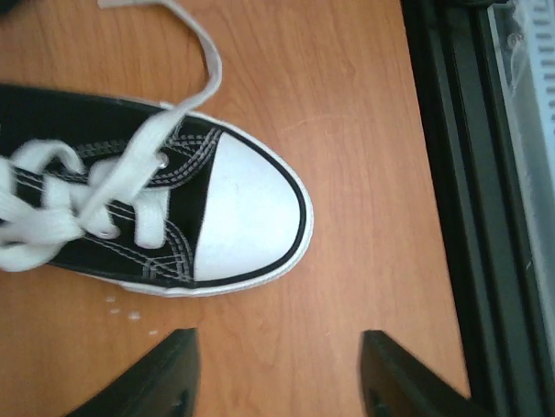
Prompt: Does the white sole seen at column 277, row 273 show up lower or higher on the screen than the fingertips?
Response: Higher

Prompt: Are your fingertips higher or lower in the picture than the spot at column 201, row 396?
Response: Higher

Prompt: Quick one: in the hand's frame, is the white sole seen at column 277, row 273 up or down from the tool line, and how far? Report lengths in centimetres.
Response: Down by 2 centimetres

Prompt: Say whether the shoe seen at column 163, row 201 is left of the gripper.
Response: Yep

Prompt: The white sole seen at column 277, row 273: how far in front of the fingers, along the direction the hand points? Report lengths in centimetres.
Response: 7 centimetres

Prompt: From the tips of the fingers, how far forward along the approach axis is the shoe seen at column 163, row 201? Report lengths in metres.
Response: 0.07 metres

